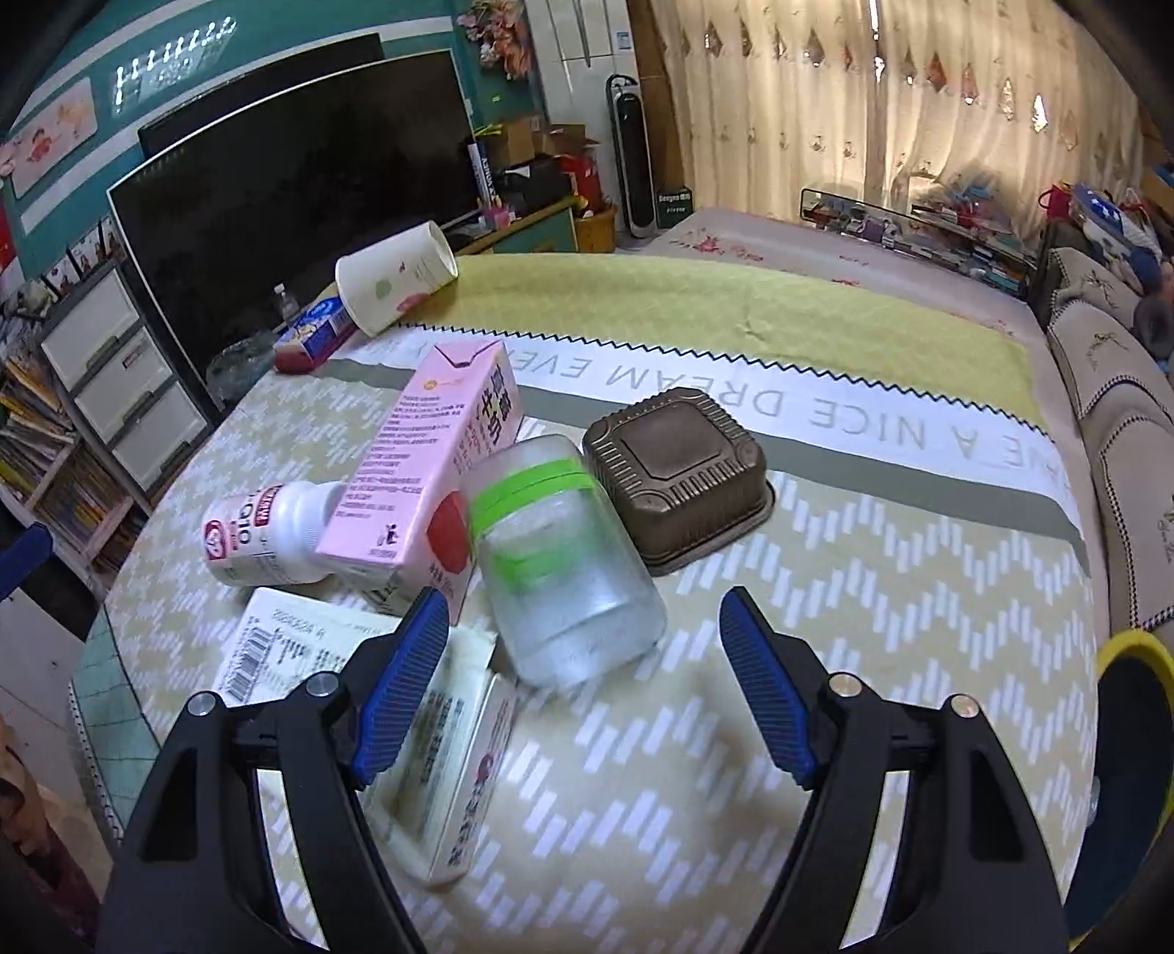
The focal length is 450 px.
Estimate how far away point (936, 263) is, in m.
1.44
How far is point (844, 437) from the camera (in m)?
0.19
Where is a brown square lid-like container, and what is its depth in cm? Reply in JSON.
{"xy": [682, 472], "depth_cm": 16.3}
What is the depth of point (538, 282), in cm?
32.1
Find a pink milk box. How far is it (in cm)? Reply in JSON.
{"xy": [397, 531], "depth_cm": 13.9}
